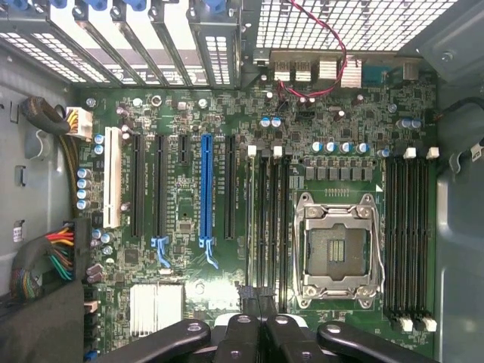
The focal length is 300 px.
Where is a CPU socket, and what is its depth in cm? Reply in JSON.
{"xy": [336, 247], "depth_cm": 26.4}
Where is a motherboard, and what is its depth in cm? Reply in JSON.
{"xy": [224, 190], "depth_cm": 26.6}
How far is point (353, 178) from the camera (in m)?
0.261
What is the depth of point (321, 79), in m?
0.241
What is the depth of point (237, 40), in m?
0.178
